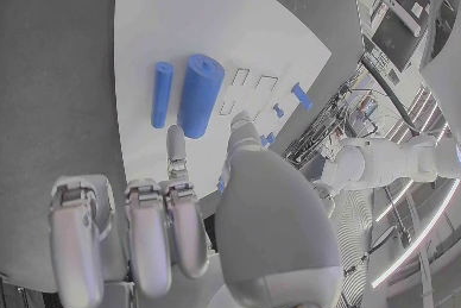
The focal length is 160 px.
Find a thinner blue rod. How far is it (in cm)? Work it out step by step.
Location: (161, 93)
Edges: (159, 128), (164, 62)
Apparent span = √((164 - 159)² + (128 - 62)²) = 66 px
Physical span ≈ 5.1 cm
Distance = focal length · physical span / apparent span = 160 · 5.1 / 66 = 12.4 cm
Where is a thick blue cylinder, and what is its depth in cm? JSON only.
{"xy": [199, 93], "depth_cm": 12.2}
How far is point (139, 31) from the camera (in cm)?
8.9
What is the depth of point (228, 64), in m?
0.156
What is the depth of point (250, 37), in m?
0.143
